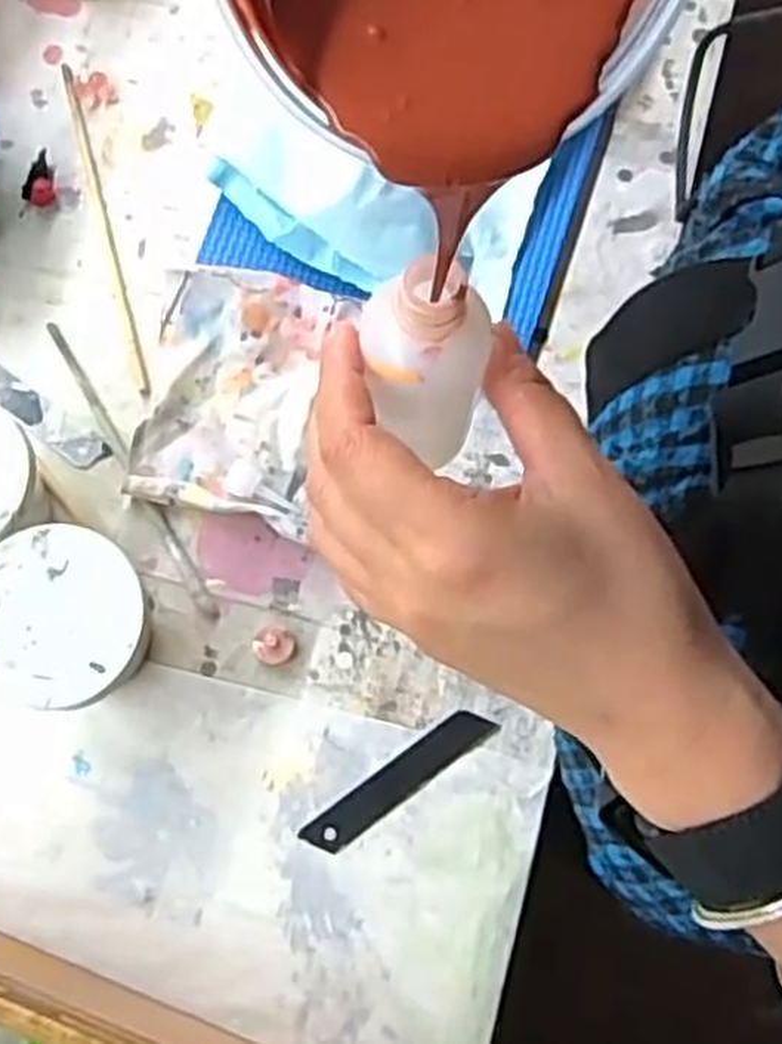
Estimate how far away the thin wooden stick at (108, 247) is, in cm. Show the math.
Edges: (64, 62), (148, 396)
Actual size ≈ 17.8 cm
Apparent size = √((148 - 64)² + (396 - 62)²) = 344 px
Focal length ≈ 960 px
Distance = focal length × actual size / apparent size = 960 × 17.8 / 344 = 49.7 cm
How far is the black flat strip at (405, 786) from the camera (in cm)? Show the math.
Edges: (312, 845), (482, 716)
Actual size ≈ 9.6 cm
Apparent size = √((482 - 312)² + (845 - 716)²) = 213 px
Distance = focal length × actual size / apparent size = 960 × 9.6 / 213 = 43.3 cm
